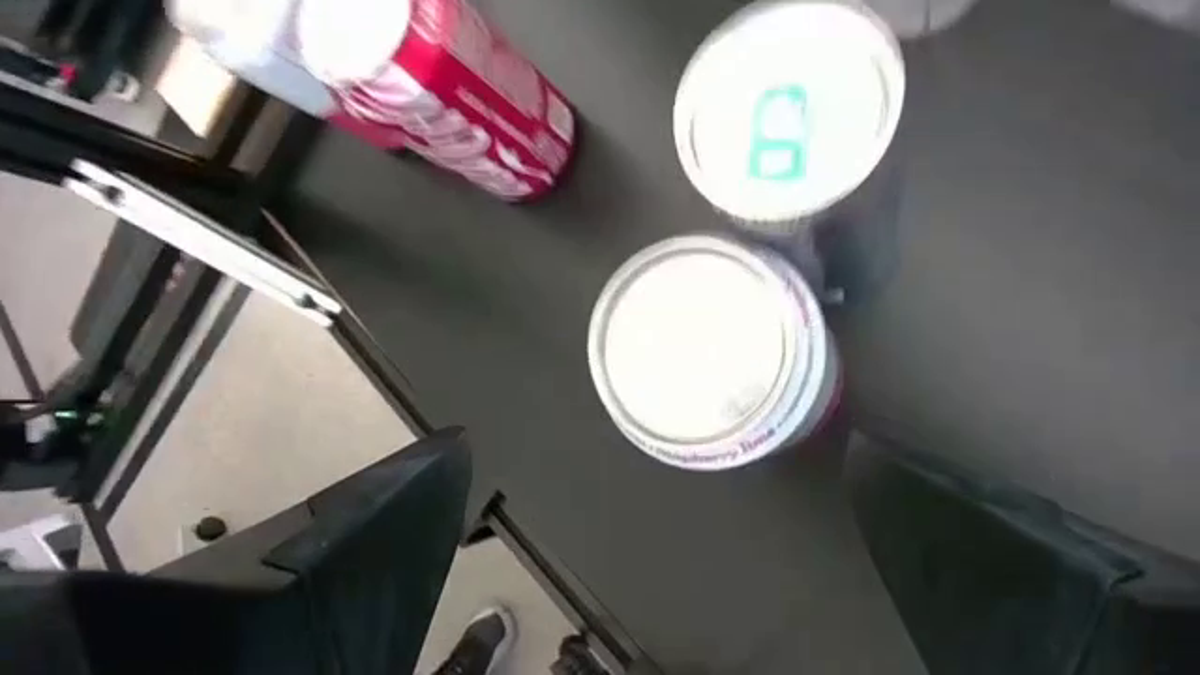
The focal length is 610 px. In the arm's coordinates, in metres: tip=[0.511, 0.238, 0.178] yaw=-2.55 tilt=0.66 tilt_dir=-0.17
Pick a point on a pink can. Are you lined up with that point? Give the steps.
Pink can: at (709, 351)
Spot straight below the gripper: (745, 429)
Error right in the image ≈ -0.008 m
Error up in the image ≈ 0.020 m
Image right, in the arm's axes = (cos(yaw), sin(yaw)) = (cos(-2.55), sin(-2.55)) = (-0.830, -0.558)
Image up, in the arm's axes = (-sin(yaw), cos(yaw)) = (0.558, -0.830)
Move = error right × image right + error up × image up = -0.008 × (-0.830, -0.558) + 0.020 × (0.558, -0.830) = (0.018, -0.012) m
Goal = tip + move = (0.511, 0.238) + (0.018, -0.012) = (0.529, 0.226) m
Length of the move = √(0.018² + (-0.012)²) = 0.022 m
Lined up (within 0.02 m)? 0.022 ≥ 0.02, so no
